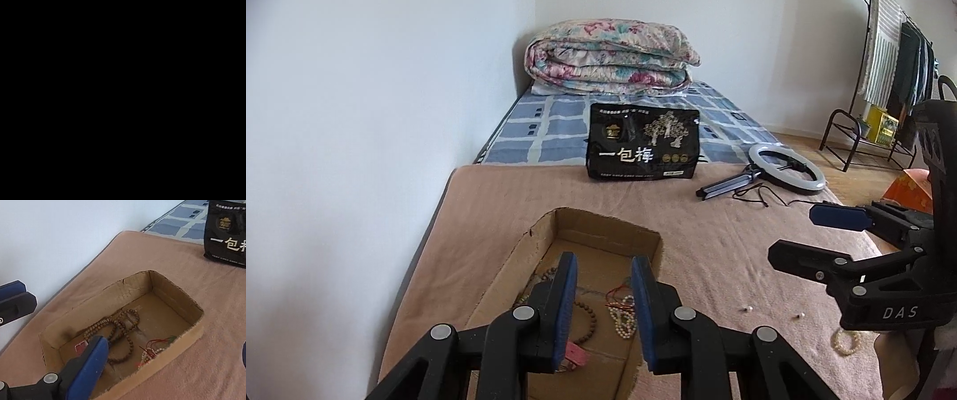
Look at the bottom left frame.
From the lens, the point at 200,350 is about 0.317 meters away.
From the lens, the open cardboard box near 181,304 is about 0.358 meters away.
From the lens, the point at 64,267 is about 0.542 meters away.
From the lens, the point at 138,276 is about 0.407 meters away.
From the lens, the point at 197,335 is about 0.313 meters away.
From the lens, the point at 3,229 is about 0.376 meters away.
Out of the point at 142,256 and the point at 208,232, closest to the camera is the point at 208,232.
